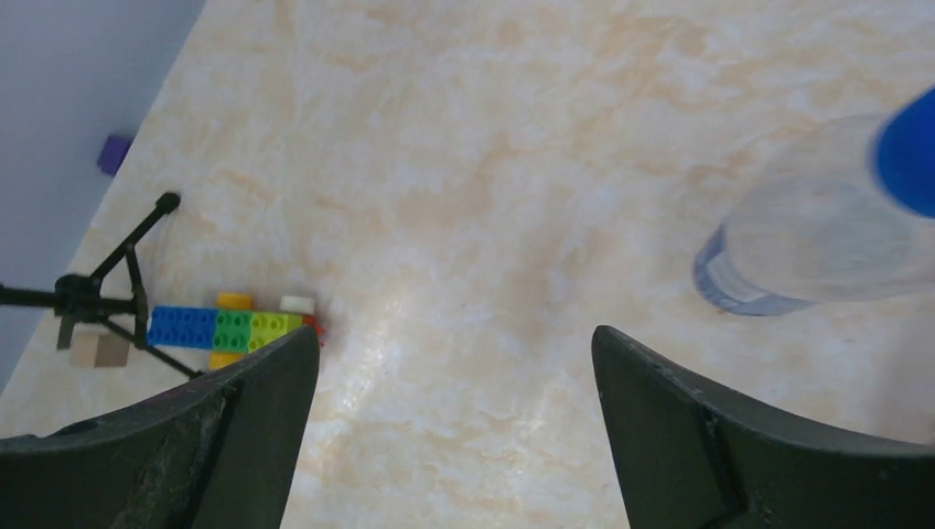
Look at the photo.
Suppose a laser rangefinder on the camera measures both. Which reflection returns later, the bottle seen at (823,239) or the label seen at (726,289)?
The label.
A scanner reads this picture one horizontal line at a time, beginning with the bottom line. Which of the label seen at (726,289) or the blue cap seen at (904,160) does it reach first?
The label.
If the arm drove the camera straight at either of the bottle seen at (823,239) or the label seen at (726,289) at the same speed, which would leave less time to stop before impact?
The bottle.
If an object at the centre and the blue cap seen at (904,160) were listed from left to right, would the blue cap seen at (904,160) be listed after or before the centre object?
After.
